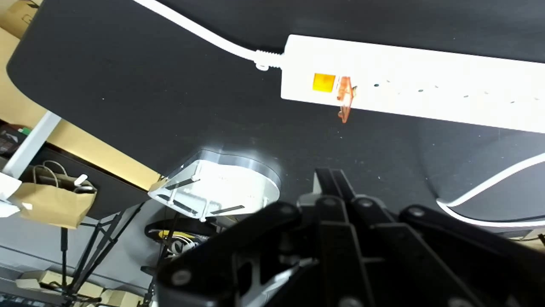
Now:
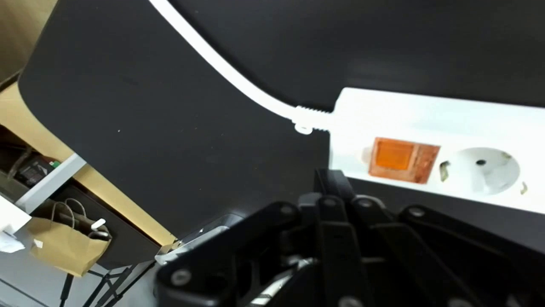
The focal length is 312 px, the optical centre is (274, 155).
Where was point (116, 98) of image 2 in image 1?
[98, 74]
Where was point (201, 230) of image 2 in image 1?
[182, 166]
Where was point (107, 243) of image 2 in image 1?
[93, 195]
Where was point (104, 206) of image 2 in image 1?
[82, 162]
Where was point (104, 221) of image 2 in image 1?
[85, 176]
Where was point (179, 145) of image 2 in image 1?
[154, 104]
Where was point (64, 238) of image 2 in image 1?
[51, 197]
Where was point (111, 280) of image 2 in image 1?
[104, 228]
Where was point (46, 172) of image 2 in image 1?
[16, 139]
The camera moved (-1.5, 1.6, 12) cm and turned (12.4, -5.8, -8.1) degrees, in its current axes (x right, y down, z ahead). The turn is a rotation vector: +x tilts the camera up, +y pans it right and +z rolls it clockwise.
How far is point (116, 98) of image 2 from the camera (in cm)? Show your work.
Match in image 1: (98, 74)
Lens distortion: small
Without the rotation = (98, 74) rotated by (-12.4, 5.8, 8.1) degrees = (150, 126)
Shift in x = 150 - 116 = 34 px
Pixels from centre = 150 - 274 = -124 px
Depth = (focal length * move right - pixels from centre * move ahead) / shift = (312 * (-1.5) - (-124) * 12) / 34 = (-468 - (-1488)) / 34 = 1020 / 34 = 30.0 cm
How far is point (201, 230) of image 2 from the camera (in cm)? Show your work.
Match in image 1: (182, 166)
Lens distortion: small
Without the rotation = (182, 166) rotated by (-12.4, 5.8, 8.1) degrees = (208, 223)
Shift in x = 208 - 201 = 7 px, too small to triangulate
Depth: about 41.0 cm
